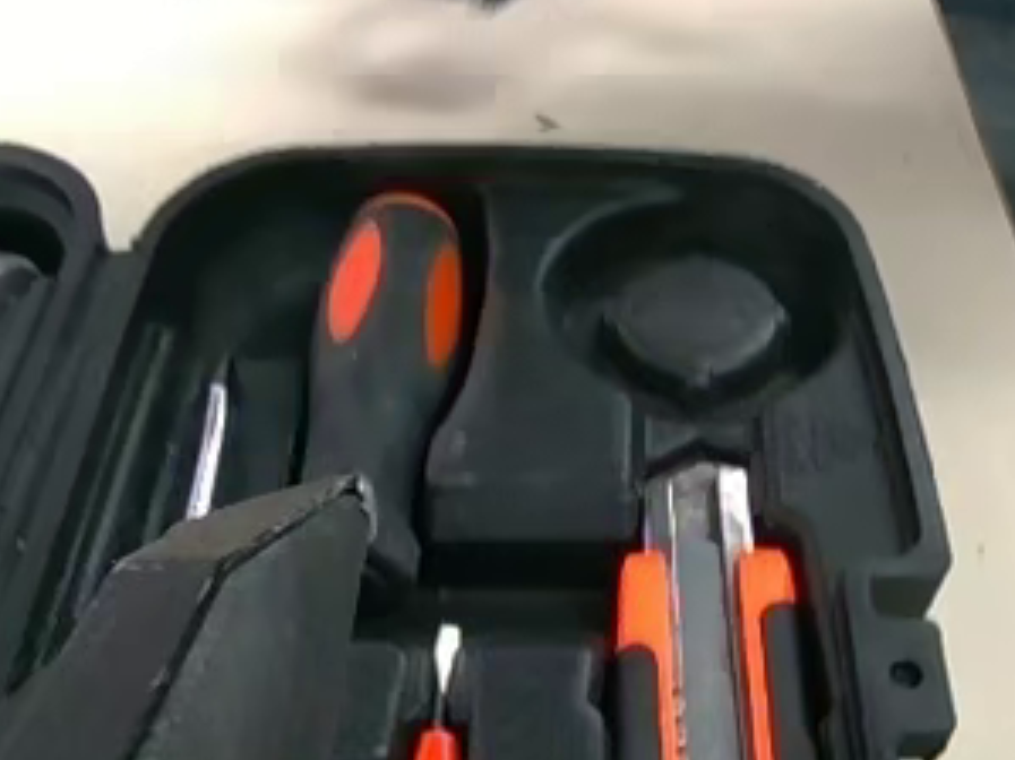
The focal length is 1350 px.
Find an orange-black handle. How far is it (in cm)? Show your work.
Pixel: (392, 303)
Endpoints: (309, 368), (446, 396)
Size in the image = √((446 - 309)² + (396 - 368)²) = 140 px
Actual size ≈ 2.5 cm
Depth = focal length × actual size / size in the image = 1350 × 2.5 / 140 = 24.1 cm
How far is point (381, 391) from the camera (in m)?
0.233
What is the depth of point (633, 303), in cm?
26.0
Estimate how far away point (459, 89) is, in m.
0.322
